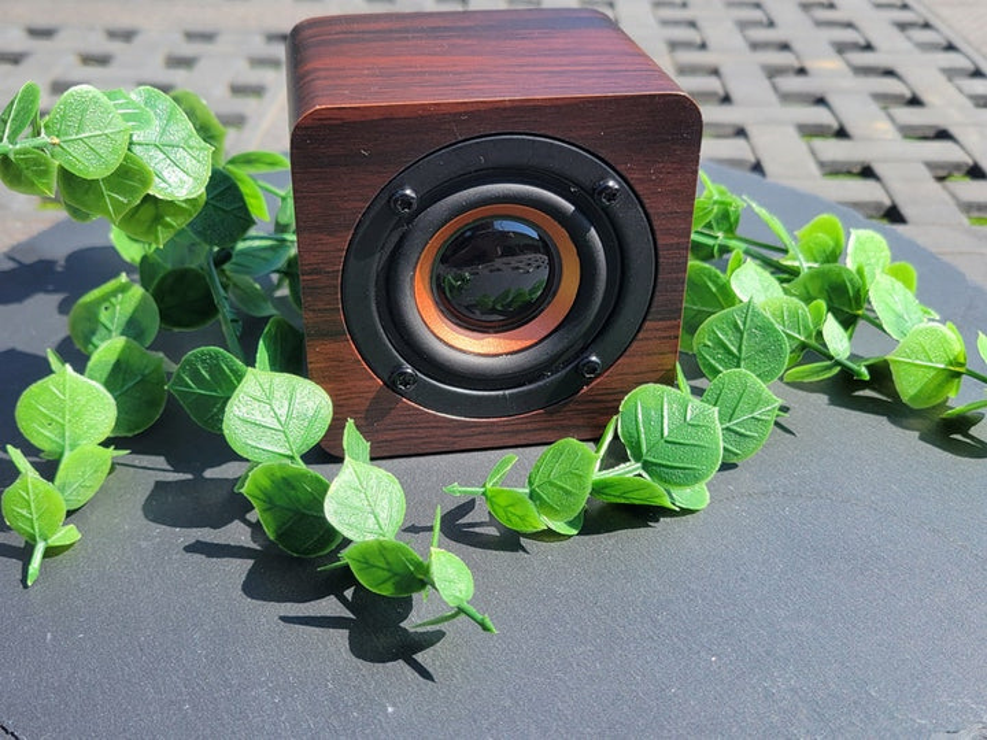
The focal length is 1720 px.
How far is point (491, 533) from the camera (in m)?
0.267
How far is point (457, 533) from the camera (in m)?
0.267
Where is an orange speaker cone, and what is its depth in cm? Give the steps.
Location: (510, 335)
Opposite edges: (418, 311), (577, 258)
Size in the image = sqrt((577 - 418)**2 + (311 - 258)**2) = 168 px
Actual size ~ 2.7 cm
Depth = focal length * actual size / size in the image = 1720 * 2.7 / 168 = 27.6 cm
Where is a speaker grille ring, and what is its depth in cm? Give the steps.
Location: (544, 335)
Opposite edges: (347, 329), (646, 222)
Size in the image = sqrt((646 - 347)**2 + (329 - 222)**2) = 318 px
Actual size ~ 5.0 cm
Depth = focal length * actual size / size in the image = 1720 * 5.0 / 318 = 27.0 cm
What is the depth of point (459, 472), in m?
0.281
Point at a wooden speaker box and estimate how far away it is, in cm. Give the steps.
Location: (485, 224)
Opposite edges: (477, 14), (498, 446)
Size in the image = sqrt((498 - 477)**2 + (446 - 14)**2) = 433 px
Actual size ~ 6.8 cm
Depth = focal length * actual size / size in the image = 1720 * 6.8 / 433 = 27.0 cm
